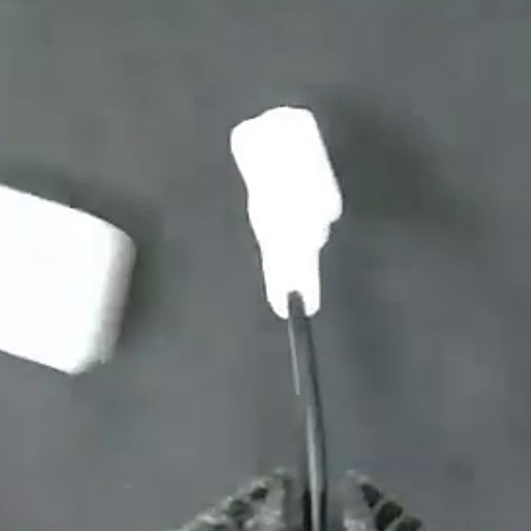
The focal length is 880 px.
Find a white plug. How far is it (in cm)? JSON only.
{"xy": [279, 146], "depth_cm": 15.6}
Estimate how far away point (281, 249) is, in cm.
15.3
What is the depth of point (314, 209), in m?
0.156
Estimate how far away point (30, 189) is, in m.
0.192
